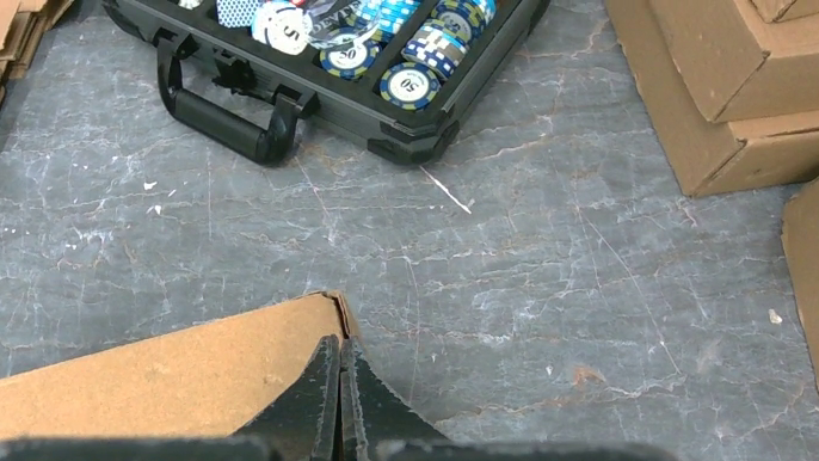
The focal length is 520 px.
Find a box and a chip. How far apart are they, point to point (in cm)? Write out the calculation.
Box: pixel (818, 233), depth ≈ 30.9 cm
Chip: pixel (410, 84), depth ≈ 35.6 cm
Offset in the image plane ≈ 26.4 cm
Depth offset = 35.6 − 30.9 = 4.7 cm
Distance = √(offset in the image plane² + depth offset²) = √(26.4² + 4.7²) = 26.8 cm
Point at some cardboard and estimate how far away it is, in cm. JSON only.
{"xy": [751, 154], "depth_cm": 30.7}
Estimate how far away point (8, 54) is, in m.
0.462
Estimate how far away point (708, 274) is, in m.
0.335
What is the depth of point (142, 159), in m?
0.428
